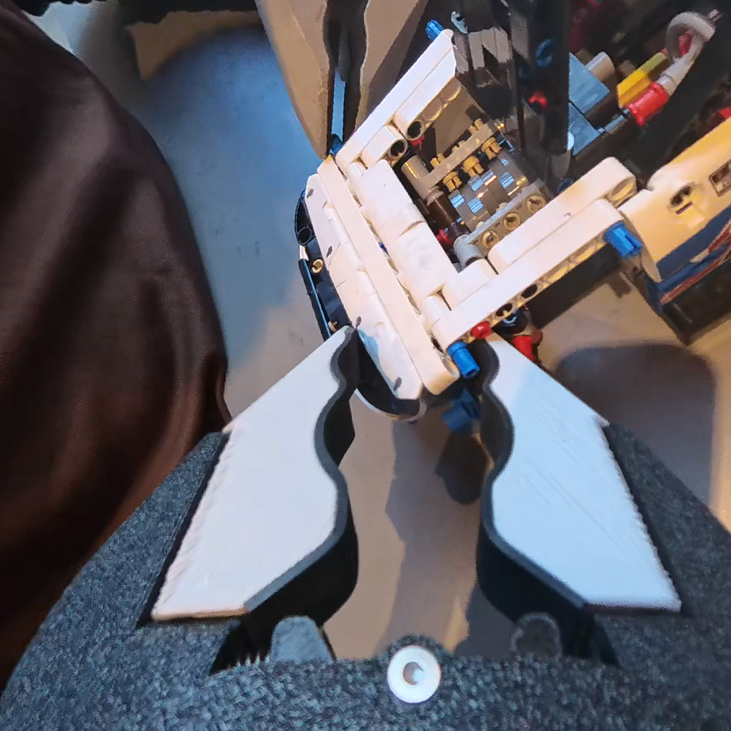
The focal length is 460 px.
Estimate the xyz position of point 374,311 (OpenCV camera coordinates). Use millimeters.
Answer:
(4, -16, 143)

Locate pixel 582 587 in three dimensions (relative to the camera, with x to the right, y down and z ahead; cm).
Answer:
(3.1, 3.1, 6.0)

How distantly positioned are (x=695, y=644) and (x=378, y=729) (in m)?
0.041

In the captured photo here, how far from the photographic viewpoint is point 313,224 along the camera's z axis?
171mm

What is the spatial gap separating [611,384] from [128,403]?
212mm

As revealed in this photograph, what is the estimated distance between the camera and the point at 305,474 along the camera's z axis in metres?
0.084

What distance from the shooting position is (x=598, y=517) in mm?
70

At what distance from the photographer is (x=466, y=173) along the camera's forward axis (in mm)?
147

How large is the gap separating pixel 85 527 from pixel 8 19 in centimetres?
25.9

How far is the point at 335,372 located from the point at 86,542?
181mm

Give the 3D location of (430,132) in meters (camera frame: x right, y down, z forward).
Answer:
(0.023, -0.075, 0.152)

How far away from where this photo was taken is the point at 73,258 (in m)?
0.239

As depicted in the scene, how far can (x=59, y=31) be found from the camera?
1.502 ft

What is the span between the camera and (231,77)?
0.298 m

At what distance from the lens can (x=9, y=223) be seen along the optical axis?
0.231 meters

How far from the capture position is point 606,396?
14.3cm

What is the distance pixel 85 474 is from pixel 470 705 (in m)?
0.219
